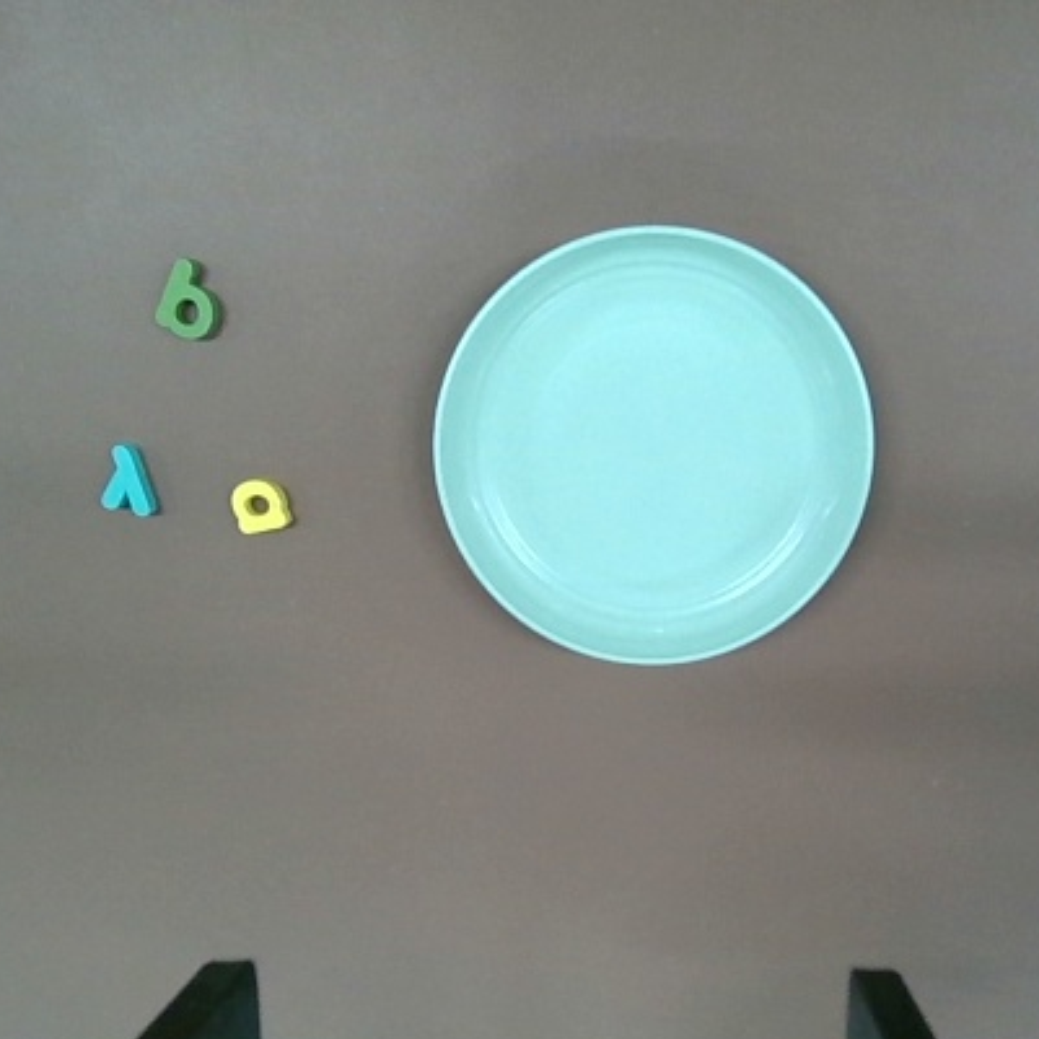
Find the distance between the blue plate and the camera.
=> 47.2 centimetres
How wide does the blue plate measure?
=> 19.7 centimetres
